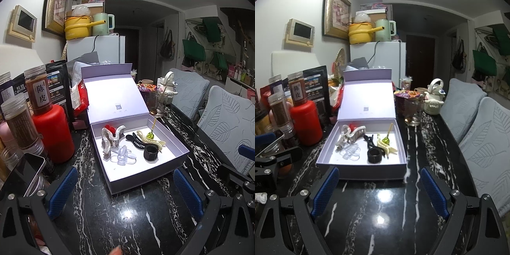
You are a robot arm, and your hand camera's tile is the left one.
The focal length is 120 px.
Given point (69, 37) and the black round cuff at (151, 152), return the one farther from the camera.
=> Point (69, 37).
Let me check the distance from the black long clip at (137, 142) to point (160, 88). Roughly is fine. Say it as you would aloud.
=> Forty centimetres.
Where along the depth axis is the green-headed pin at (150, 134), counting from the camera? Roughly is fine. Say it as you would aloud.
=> Thirty-nine centimetres.
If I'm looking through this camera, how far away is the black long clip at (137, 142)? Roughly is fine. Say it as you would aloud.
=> Thirty-seven centimetres.
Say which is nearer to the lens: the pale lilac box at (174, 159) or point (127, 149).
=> The pale lilac box at (174, 159).
